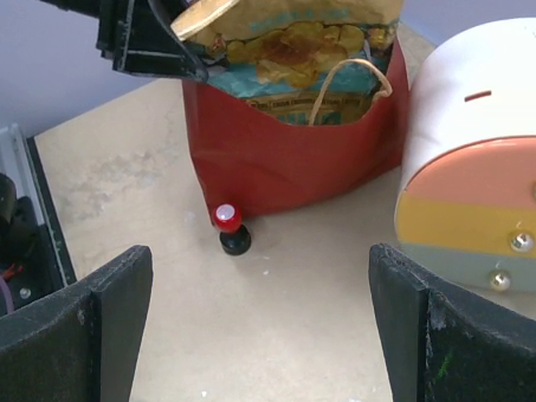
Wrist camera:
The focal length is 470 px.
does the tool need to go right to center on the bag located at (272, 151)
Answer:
yes
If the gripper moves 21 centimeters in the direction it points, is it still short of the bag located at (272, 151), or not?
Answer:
yes
